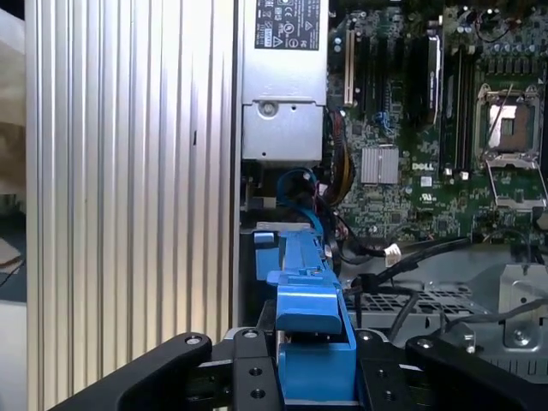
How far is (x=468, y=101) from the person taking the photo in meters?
0.395

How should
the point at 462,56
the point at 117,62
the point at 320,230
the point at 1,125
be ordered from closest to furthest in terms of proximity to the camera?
the point at 320,230
the point at 462,56
the point at 117,62
the point at 1,125

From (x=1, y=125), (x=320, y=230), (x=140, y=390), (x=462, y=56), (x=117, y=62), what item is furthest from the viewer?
(x=1, y=125)

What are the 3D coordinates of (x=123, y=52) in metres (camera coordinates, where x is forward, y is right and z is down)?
(0.426, -0.191, -0.199)

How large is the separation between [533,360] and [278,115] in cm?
34.9

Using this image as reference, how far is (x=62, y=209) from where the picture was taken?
43.5 cm

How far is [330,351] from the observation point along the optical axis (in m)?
0.105

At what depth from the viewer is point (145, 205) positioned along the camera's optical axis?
1.428ft

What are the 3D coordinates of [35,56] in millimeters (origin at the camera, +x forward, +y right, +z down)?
(427, -305, -195)

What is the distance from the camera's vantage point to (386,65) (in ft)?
1.310

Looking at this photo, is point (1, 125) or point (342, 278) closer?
point (342, 278)

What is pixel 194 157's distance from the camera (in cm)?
43.4

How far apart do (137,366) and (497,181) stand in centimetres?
44.6

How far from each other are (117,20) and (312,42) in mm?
303

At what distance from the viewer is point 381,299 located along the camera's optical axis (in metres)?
0.380

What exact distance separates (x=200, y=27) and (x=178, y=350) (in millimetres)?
427

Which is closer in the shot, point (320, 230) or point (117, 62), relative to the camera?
point (320, 230)

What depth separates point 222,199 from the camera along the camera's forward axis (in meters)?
0.436

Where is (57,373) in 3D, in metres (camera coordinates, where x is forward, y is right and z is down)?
(0.444, -0.288, 0.219)

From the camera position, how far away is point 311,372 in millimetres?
105

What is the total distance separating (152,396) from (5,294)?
2.107 ft

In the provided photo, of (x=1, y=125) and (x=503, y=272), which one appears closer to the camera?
(x=503, y=272)

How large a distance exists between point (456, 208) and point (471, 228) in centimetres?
3.1
